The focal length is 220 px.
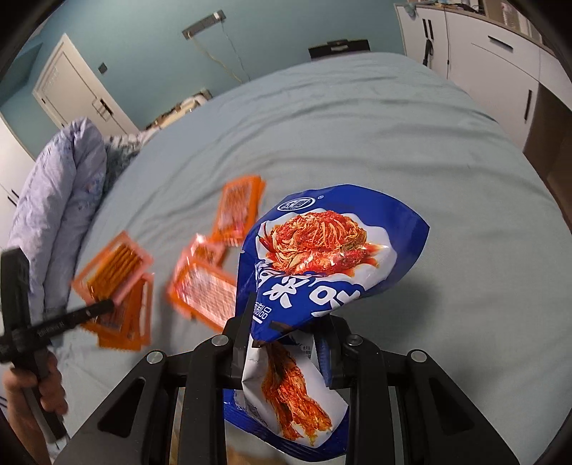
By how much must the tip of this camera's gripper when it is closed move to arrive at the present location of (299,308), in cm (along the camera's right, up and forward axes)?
(0.4, 1.4, -5.6)

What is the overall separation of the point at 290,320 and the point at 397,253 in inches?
1.84

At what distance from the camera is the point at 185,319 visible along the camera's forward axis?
0.822ft

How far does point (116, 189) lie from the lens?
653 millimetres

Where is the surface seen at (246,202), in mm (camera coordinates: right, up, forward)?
(-53, 57, 301)

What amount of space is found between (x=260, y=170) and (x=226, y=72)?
153.2cm

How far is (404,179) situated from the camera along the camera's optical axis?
239 millimetres

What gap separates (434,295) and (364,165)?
0.620 feet

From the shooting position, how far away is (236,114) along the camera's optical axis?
1.688 feet

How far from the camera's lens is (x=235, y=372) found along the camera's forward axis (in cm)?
6.6

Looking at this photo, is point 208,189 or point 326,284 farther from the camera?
point 208,189

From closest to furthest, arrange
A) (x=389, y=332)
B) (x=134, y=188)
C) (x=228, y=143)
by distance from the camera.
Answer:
(x=389, y=332) < (x=228, y=143) < (x=134, y=188)

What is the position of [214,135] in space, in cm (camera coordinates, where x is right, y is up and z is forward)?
(-17.7, 27.2, 48.9)

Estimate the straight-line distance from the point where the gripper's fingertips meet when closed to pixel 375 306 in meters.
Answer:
0.103

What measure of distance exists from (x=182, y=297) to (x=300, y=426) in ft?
0.762

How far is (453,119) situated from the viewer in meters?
0.256

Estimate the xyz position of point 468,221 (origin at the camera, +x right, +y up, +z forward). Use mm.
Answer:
(205, 24, 182)

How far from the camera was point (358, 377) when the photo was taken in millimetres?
58

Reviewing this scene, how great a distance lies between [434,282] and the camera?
173 millimetres

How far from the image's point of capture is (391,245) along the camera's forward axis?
76 mm

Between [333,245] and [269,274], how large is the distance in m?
0.029

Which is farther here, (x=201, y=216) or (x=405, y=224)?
(x=201, y=216)

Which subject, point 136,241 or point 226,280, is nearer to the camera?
point 226,280

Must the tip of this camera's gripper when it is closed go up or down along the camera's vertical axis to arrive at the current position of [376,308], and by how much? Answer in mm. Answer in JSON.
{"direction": "down", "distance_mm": 24}

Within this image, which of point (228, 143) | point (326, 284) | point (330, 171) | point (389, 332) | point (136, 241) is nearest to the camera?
point (326, 284)

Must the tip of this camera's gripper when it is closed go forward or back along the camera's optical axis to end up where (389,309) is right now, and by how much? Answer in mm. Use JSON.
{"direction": "forward", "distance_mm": 50}

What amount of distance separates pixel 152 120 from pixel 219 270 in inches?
79.64
